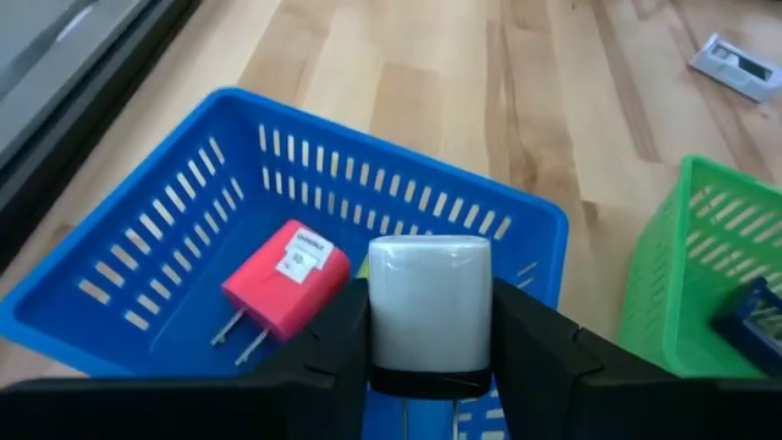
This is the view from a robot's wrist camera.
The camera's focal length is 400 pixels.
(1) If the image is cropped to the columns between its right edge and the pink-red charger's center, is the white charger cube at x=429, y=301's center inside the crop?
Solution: yes
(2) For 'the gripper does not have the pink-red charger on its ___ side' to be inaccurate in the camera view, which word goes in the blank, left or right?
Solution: left
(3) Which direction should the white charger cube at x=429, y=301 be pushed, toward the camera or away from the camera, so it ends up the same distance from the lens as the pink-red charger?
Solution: away from the camera
